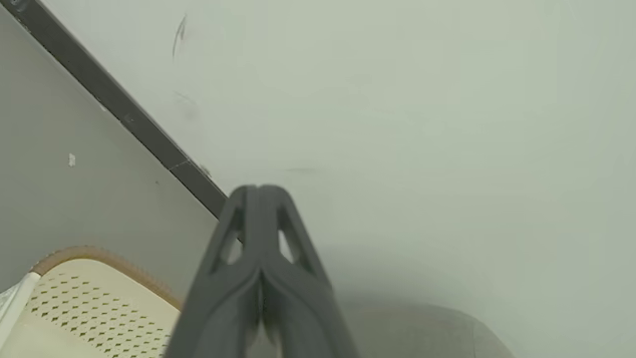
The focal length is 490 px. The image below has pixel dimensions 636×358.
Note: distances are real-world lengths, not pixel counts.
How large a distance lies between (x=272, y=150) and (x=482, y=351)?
0.357m

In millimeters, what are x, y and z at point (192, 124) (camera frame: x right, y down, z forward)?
(-173, -73, 658)

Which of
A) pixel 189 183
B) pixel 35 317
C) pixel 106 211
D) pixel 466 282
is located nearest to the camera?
pixel 35 317

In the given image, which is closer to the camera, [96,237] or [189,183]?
[96,237]

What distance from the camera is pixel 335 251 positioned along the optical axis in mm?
808

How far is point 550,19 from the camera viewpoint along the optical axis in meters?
0.506

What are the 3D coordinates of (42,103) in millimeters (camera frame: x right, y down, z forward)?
(-334, -89, 557)

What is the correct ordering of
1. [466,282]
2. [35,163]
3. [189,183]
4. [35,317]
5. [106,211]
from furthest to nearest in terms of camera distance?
[466,282] → [189,183] → [106,211] → [35,163] → [35,317]

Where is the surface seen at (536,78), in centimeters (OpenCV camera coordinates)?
(24.0, -11.1, 55.5)

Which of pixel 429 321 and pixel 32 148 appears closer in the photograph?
pixel 32 148

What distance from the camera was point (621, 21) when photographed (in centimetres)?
49.8

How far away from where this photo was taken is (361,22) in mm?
529

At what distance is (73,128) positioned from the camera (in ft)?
1.927

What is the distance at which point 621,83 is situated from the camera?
54.7 centimetres

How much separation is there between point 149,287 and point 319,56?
0.312 metres

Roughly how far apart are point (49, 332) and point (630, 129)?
0.668 m

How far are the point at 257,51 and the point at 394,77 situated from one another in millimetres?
164

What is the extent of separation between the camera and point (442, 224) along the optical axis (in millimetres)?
734

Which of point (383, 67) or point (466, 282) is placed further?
point (466, 282)

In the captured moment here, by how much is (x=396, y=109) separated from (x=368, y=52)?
0.086 meters

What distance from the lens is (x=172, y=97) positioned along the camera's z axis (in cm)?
63.0

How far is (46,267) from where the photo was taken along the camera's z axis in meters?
0.366

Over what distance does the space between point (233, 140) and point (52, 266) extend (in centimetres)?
33.7
